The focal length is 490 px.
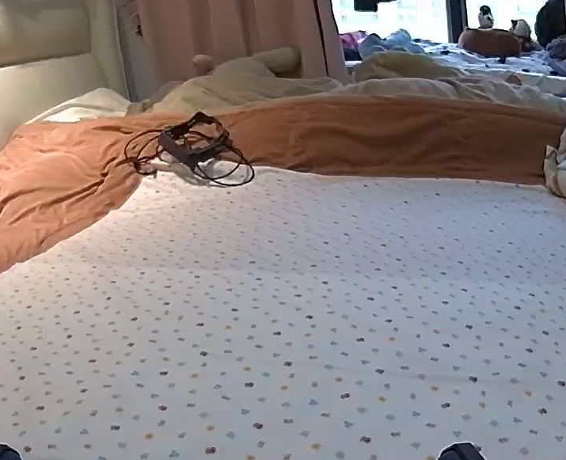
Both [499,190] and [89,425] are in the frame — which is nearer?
[89,425]

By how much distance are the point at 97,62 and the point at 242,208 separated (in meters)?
1.442

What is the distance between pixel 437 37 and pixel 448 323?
8.403 feet

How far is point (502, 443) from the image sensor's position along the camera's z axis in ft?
0.962

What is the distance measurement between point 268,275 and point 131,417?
268 millimetres

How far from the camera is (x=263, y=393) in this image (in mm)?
365

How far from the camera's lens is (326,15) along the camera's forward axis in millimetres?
1784

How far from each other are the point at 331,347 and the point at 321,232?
1.008ft

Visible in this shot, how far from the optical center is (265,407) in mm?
349

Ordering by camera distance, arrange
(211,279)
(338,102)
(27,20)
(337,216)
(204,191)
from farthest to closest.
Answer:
(27,20) > (338,102) > (204,191) > (337,216) > (211,279)

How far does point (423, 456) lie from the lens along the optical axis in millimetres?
292

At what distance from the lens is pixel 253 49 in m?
1.952

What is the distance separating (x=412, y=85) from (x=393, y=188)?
0.404 meters

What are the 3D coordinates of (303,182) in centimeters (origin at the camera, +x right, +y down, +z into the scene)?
(4.2, -9.7, 99.2)

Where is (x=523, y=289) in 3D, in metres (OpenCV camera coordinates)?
(0.271, 0.056, 0.499)

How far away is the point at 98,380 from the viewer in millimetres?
386

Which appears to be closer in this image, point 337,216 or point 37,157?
point 337,216

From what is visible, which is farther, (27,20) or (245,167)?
(27,20)

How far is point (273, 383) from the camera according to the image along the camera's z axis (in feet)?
1.236

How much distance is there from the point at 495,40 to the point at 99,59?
1913 millimetres

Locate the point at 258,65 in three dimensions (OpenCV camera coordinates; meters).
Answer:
(-0.085, -0.665, 1.887)

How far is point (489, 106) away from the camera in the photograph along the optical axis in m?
1.102

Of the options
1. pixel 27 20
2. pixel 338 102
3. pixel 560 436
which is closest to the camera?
pixel 560 436
